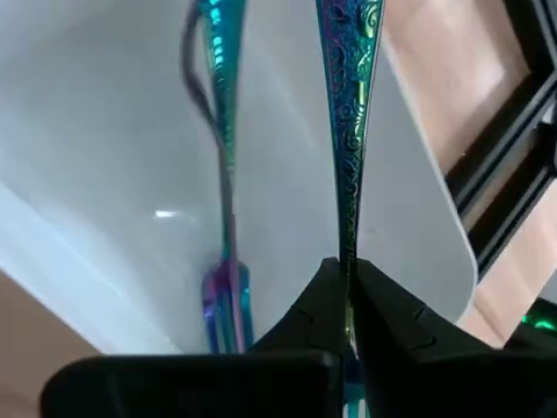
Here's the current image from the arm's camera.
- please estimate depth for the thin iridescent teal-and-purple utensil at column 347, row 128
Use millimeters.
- 85 millimeters
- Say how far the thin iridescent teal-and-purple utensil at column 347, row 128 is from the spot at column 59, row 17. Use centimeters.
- 14 centimeters
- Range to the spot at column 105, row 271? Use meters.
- 0.18 meters
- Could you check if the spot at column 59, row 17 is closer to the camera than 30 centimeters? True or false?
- true
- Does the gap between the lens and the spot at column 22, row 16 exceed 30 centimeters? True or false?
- false
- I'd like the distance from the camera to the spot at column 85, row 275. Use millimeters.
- 178 millimeters
